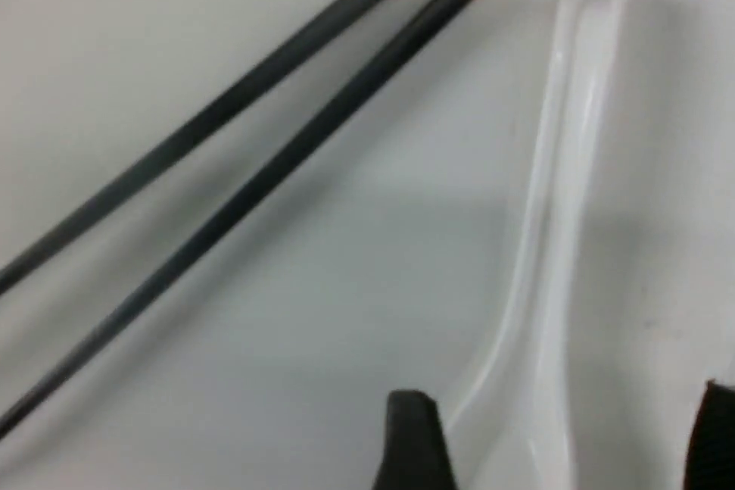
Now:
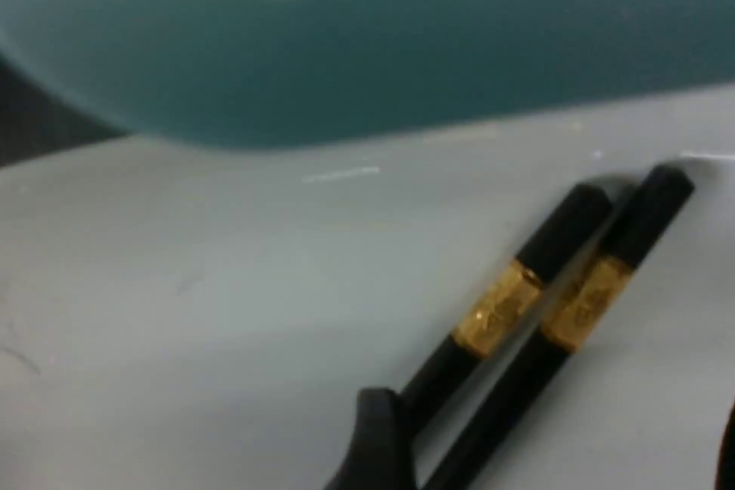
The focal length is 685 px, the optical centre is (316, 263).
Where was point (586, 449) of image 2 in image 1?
[445, 131]
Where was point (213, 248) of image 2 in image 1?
out of view
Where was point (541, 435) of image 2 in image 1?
[411, 108]
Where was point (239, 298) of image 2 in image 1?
out of view
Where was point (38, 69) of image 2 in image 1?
out of view
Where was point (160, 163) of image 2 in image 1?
out of view
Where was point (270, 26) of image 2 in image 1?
out of view
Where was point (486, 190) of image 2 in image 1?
out of view
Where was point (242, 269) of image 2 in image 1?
out of view
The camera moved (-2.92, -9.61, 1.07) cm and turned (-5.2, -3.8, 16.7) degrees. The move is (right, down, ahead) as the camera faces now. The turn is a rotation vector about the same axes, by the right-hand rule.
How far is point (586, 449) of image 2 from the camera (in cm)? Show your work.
Same point in image 1: (445, 131)
Lens distortion: small
Without the rotation = (445, 131) rotated by (5.2, 3.8, -16.7) degrees = (441, 24)
Parallax in y = 24 - 449 = -425 px
Pixels from centre = 24 - 263 = -239 px
Depth = (focal length * move down - pixels from centre * move ahead) / parallax = (685 * (-9.61) - (-239) * 1.07) / (-425) = (-6582.85 - (-255.73)) / (-425) = -6327.12 / (-425) = 14.9 cm
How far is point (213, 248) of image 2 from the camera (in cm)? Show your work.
Same point in image 1: out of view, so can't triangulate
Depth by eye ~ 13.9 cm
